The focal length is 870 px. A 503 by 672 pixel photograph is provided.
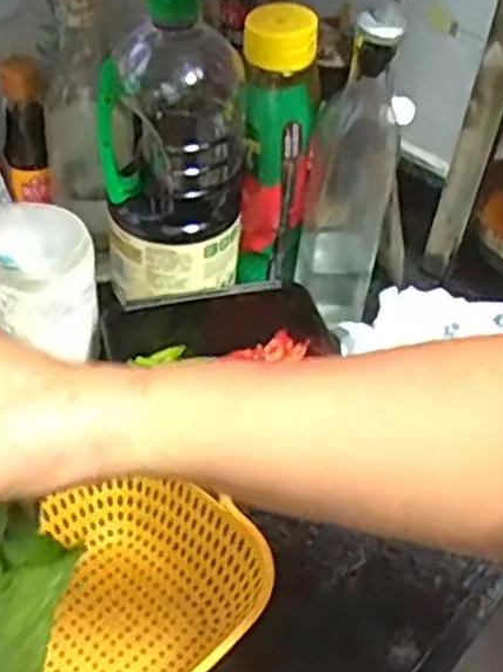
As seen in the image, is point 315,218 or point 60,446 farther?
point 315,218

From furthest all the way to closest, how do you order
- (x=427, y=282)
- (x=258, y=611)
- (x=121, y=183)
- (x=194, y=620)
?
(x=427, y=282), (x=121, y=183), (x=194, y=620), (x=258, y=611)

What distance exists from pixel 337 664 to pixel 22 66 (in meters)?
0.501

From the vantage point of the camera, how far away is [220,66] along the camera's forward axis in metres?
0.619

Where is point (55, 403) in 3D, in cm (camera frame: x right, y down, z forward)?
(-6.8, 2.4, 30.2)

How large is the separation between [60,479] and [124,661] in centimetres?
28.5

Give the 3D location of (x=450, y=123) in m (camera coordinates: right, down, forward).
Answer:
(0.190, -0.202, 0.843)

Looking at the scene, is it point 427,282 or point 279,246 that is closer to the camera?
point 279,246

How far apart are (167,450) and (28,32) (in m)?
0.546

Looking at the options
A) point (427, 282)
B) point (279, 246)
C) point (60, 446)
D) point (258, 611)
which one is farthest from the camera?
point (427, 282)

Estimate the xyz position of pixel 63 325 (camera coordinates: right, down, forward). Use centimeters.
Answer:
(-14.2, -0.7, 65.3)

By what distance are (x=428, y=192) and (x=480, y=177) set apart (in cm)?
10.6

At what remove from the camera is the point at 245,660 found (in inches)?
21.19

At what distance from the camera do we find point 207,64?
62.0cm

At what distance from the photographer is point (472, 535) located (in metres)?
0.320

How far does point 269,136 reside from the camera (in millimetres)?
667

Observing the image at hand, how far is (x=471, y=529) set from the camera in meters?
0.318

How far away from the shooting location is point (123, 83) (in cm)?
59.9

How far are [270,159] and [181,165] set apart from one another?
9.5 cm

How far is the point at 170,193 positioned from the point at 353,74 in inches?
5.98

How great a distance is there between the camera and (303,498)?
0.317 metres

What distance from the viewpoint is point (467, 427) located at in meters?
0.308

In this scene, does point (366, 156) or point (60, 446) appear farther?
point (366, 156)
